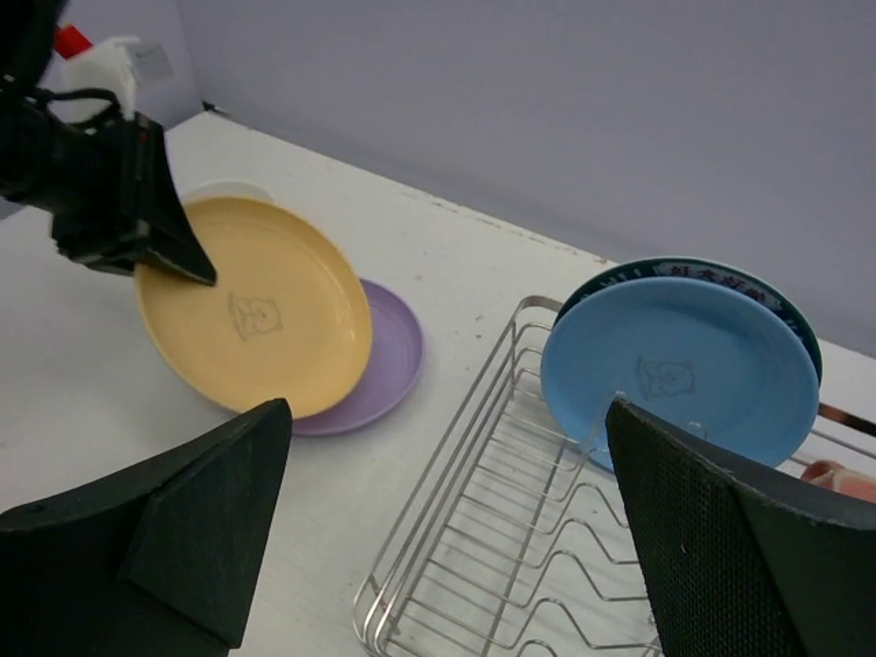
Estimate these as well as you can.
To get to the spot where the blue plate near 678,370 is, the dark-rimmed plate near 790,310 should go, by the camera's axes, 4.9 cm left, 4.4 cm down and 6.2 cm forward.
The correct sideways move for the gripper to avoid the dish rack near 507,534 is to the left.
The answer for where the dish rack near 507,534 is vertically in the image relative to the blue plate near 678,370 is down.
